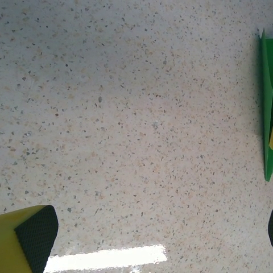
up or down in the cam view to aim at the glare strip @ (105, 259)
Down.
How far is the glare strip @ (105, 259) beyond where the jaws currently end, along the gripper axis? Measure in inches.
Approx. 2.7in.
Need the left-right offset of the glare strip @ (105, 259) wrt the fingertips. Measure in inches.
2.2in left.
